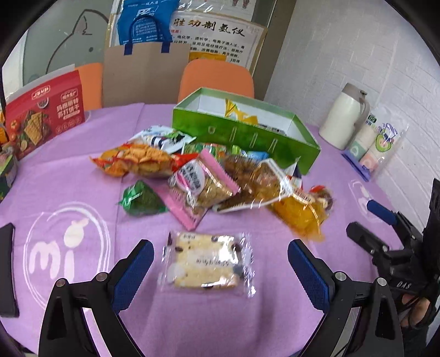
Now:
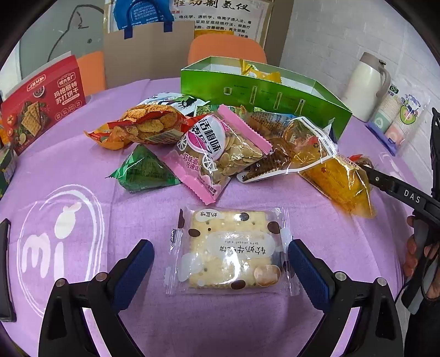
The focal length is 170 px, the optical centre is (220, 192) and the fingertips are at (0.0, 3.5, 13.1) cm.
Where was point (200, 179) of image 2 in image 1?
[184, 209]
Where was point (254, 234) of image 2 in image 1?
[221, 251]
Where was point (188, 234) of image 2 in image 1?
[174, 250]
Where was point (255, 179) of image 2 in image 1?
[226, 211]
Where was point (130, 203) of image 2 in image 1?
[131, 224]
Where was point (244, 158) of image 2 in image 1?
[218, 195]
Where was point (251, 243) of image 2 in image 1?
[218, 258]
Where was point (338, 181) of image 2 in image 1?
[294, 213]
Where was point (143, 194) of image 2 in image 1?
[141, 218]
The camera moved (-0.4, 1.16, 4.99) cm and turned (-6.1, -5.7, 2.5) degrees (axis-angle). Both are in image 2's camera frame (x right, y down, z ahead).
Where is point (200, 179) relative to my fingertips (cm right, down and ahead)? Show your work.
Match in image 1: (184, 209)
Lens distortion: too large to triangulate
Estimated depth: about 13.8 cm
Right of the camera = (x - centre x) * depth / focal length = (200 - 220) * 13.8 / 170 = -1.6 cm
Down from the camera = (y - centre y) * depth / focal length = (179 - 192) * 13.8 / 170 = -1.1 cm
Offset = (right, down, depth) - fingertips = (-1.6, -1.1, 13.8) - (0.0, 3.5, 13.1) = (-1.6, -4.6, 0.7) cm
Between the fingers? no
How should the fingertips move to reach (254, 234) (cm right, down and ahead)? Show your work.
Match in image 1: (221, 251)
Lens distortion: small
With the camera's turn undone = (221, 251) rotated by (6.1, 5.7, -2.5) degrees = (240, 231)
Disparity in x = 240 - 254 = -14 px
Pixels from centre = 240 - 220 = 20 px
Depth = (focal length * move right - pixels from centre * move ahead) / disparity = (170 * (-0.4) - 20 * 4.99) / (-14) = (-68 - 99.8) / (-14) = -167.8 / (-14) = 12.0 cm
Right of the camera = (x - centre x) * depth / focal length = (254 - 220) * 12.0 / 170 = 2.4 cm
Down from the camera = (y - centre y) * depth / focal length = (234 - 192) * 12.0 / 170 = 3.0 cm
Offset = (right, down, depth) - fingertips = (2.4, 3.0, 12.0) - (0.0, 3.5, 13.1) = (2.4, -0.5, -1.1) cm
Between the fingers? maybe
